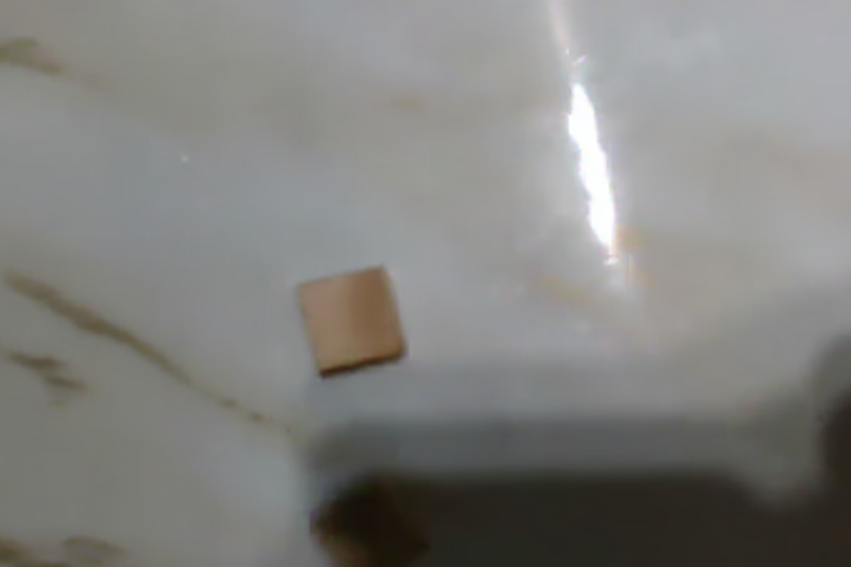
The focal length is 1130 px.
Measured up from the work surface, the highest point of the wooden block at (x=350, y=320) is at 0.8 in.
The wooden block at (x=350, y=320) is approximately 0.8 in in width.
